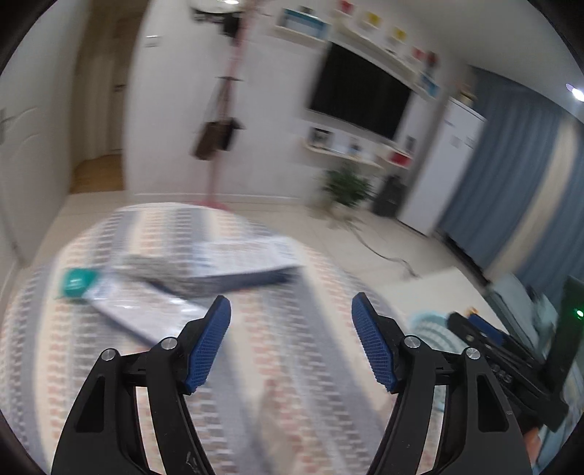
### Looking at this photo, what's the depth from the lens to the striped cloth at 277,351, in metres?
0.218 metres.

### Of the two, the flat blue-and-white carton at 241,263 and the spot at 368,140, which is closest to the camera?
The flat blue-and-white carton at 241,263.

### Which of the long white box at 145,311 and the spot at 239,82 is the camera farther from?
The spot at 239,82.

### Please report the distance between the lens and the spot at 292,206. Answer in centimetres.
205.2 centimetres.

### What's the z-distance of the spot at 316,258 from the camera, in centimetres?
34.4 centimetres.

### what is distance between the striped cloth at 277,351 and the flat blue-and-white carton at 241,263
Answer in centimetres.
10.4 centimetres.

